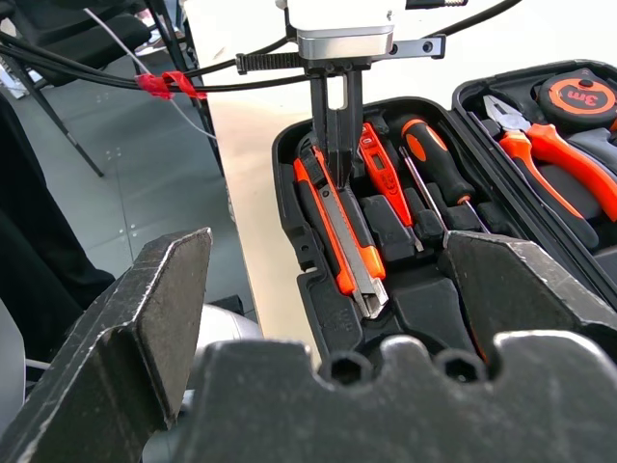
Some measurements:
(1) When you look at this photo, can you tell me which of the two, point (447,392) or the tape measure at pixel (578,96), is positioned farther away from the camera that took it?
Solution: The tape measure at pixel (578,96), I'd say.
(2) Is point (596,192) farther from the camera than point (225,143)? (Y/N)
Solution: N.
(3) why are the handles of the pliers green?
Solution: the pliers' handles are actually orange and black, not green.
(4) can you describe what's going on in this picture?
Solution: a robot gripper is hanging over an open black tool case on a pale table, with orange and black hand tools tucked inside. another gripper with dark fingers reaches into the case from above. off to the left there's a grey floor, some black cables and part of a chair.
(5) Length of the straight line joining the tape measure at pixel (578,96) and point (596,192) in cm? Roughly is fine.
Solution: Estimated: 9 cm.
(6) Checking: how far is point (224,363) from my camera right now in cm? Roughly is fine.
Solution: Looks like 5 cm.
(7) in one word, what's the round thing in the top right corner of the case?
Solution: tape-measure
